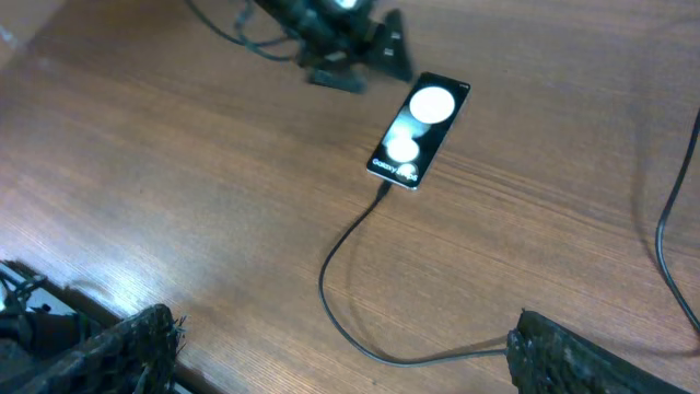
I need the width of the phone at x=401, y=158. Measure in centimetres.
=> It's about 6.8cm across.
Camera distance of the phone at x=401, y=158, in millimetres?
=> Looks like 442mm.
